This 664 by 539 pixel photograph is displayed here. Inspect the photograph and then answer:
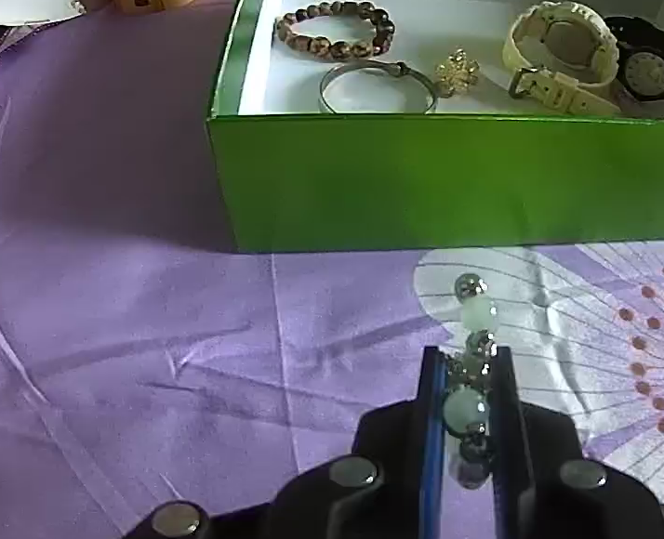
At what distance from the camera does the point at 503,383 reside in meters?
0.104

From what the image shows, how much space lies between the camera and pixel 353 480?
0.082 meters

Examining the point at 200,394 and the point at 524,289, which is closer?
the point at 200,394

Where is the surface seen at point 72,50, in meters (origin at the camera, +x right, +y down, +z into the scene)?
(-0.172, -0.130, 0.318)

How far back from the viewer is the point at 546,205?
0.209 meters

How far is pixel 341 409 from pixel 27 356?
0.129 meters

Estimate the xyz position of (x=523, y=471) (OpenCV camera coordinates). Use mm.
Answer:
(28, 32, 80)

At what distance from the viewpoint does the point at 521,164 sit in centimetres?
18.8

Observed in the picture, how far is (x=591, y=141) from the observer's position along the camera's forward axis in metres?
0.178

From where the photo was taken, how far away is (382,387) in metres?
0.201

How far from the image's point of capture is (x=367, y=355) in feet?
0.683

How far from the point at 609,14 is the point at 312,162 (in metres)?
0.284

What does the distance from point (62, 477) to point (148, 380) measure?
0.167ft

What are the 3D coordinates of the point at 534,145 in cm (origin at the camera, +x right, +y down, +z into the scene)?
(6.8, -4.2, 18.1)

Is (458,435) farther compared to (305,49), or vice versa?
(305,49)

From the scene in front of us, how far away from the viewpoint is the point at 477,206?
209 millimetres

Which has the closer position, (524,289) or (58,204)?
(524,289)

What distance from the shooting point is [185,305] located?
221 mm

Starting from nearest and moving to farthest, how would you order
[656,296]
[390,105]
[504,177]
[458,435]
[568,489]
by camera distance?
[568,489] < [458,435] < [504,177] < [656,296] < [390,105]

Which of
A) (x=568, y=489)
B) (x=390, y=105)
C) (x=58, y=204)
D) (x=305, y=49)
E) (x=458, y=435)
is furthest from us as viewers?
(x=305, y=49)

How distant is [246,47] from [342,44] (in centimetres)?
8.0

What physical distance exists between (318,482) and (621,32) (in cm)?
35.0

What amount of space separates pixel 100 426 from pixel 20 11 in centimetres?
23.7
